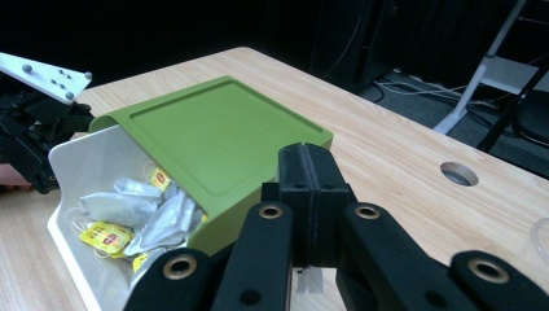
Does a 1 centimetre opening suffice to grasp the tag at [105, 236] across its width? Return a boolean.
false
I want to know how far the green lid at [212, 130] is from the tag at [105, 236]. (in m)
approximately 0.130 metres
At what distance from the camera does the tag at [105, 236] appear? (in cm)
approximately 23.7 centimetres
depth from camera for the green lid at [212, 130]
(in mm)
approximately 223 millimetres
